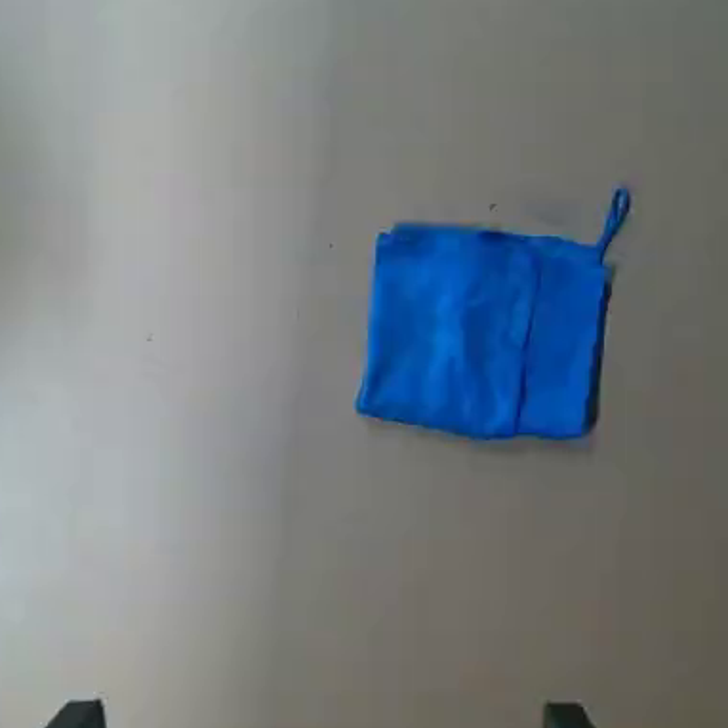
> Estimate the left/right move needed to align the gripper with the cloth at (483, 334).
right: 9.1 centimeters
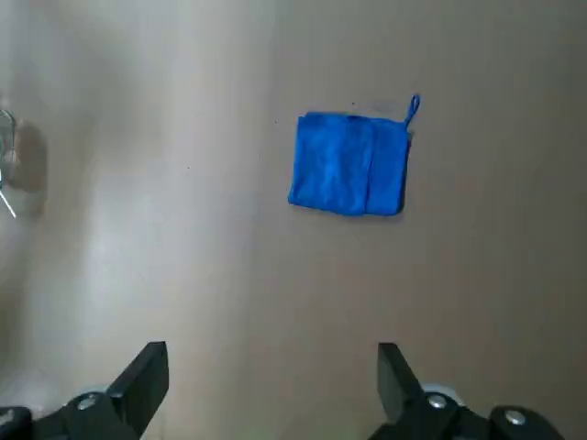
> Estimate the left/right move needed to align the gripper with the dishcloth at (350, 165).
right: 9.4 centimeters
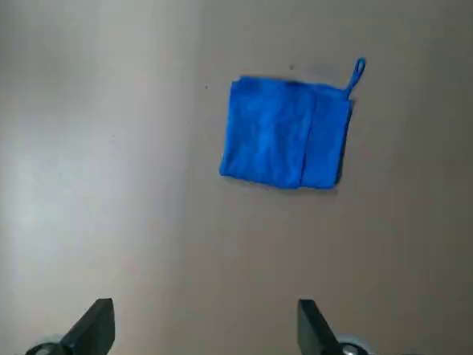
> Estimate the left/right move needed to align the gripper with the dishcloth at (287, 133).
right: 9.8 centimeters
